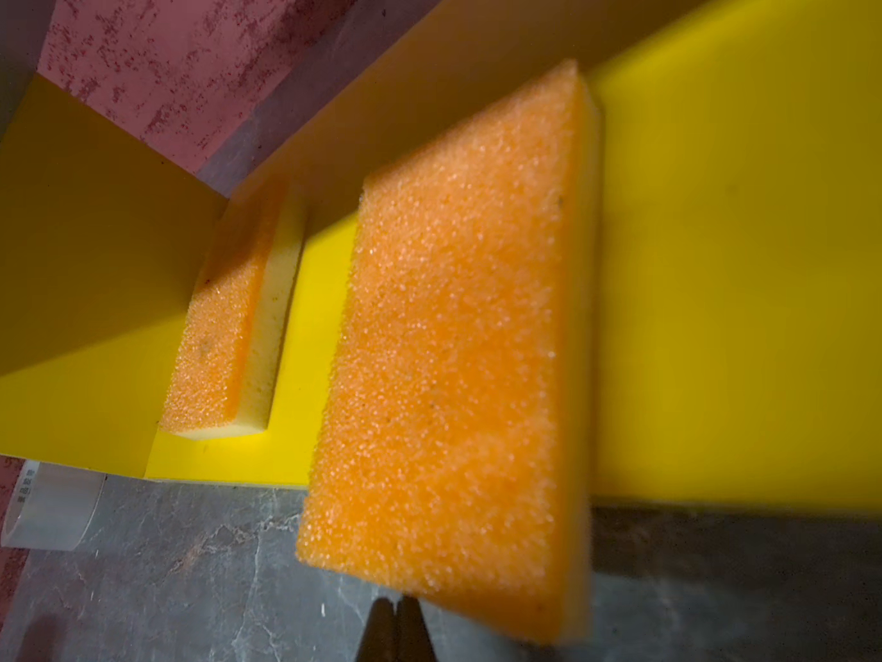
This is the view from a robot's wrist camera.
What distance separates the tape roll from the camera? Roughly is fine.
0.34 metres
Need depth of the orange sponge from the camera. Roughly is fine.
0.10 metres
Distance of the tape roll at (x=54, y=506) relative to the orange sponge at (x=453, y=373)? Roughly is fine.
0.38 metres
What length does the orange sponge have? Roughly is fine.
0.12 metres
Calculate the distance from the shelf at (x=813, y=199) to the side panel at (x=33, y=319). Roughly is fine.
0.31 metres
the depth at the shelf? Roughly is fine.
0.08 metres
